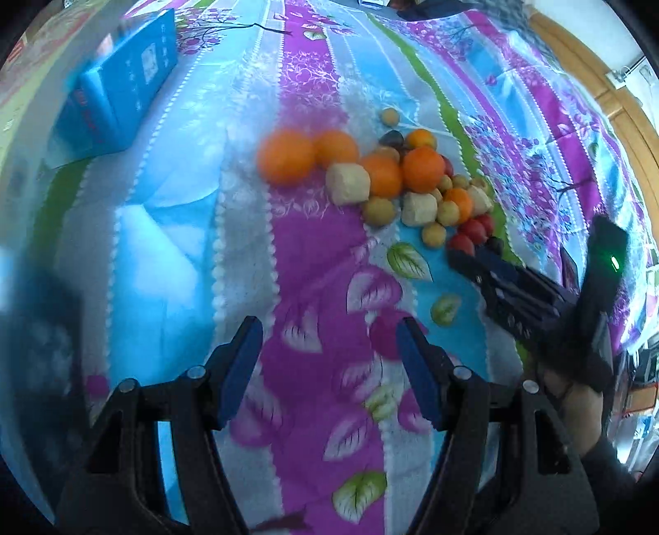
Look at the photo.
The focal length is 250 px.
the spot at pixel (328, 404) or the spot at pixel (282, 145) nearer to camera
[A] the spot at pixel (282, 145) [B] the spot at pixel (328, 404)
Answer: [B] the spot at pixel (328, 404)
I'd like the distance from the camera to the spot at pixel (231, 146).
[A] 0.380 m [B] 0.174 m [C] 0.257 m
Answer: [B] 0.174 m
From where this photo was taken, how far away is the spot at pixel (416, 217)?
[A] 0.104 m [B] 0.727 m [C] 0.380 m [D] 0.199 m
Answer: [D] 0.199 m
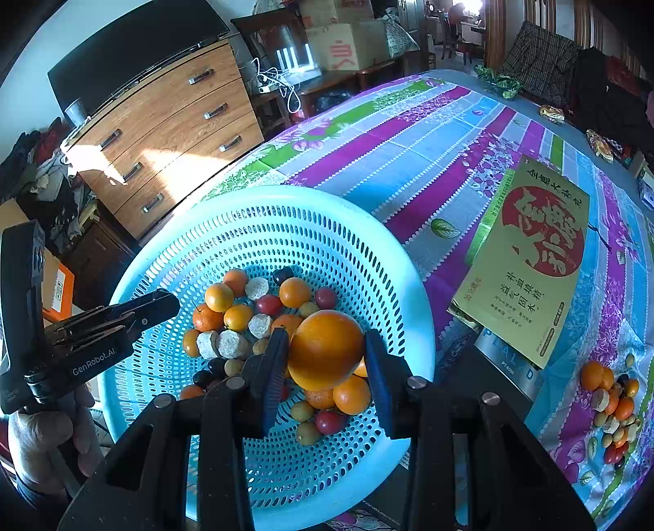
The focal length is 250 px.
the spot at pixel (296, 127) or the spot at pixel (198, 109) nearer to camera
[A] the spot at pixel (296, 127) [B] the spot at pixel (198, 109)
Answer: [A] the spot at pixel (296, 127)
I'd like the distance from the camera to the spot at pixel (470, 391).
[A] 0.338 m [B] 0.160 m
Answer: [B] 0.160 m
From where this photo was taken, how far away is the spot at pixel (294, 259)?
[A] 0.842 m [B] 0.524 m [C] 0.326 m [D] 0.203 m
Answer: [C] 0.326 m
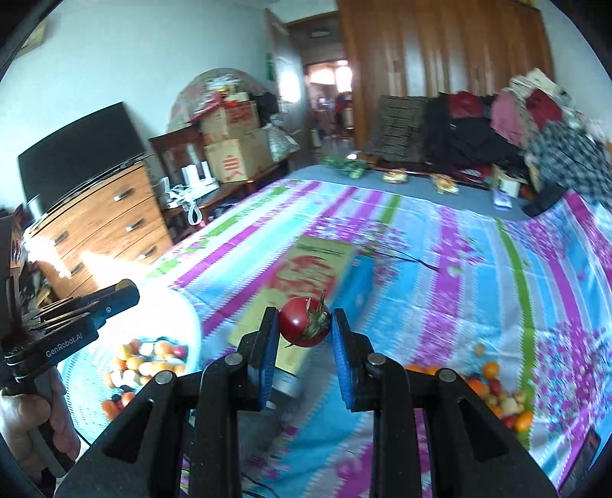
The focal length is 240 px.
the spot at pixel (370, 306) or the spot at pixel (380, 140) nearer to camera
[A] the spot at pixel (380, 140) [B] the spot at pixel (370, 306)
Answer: [B] the spot at pixel (370, 306)
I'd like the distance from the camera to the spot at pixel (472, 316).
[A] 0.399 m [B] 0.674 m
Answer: [A] 0.399 m
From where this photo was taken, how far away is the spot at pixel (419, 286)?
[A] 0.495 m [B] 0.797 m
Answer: [A] 0.495 m
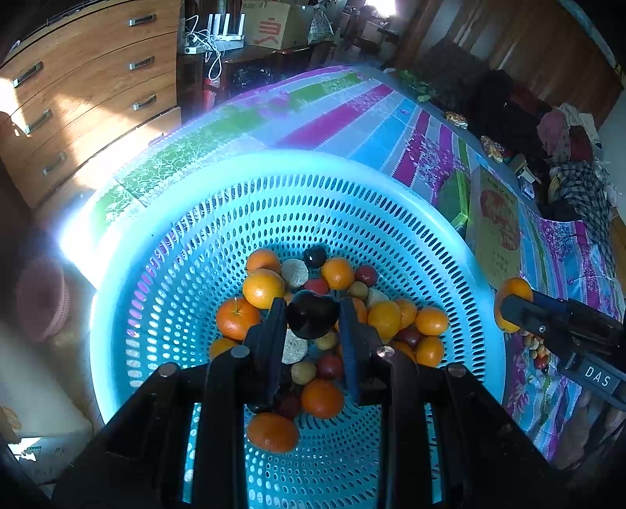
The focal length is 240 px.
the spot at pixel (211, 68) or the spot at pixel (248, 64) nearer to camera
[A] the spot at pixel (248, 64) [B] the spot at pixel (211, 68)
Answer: [B] the spot at pixel (211, 68)
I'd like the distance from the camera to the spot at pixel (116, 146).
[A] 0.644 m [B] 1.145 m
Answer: [A] 0.644 m
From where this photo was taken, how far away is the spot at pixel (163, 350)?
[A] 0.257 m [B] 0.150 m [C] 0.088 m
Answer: [B] 0.150 m
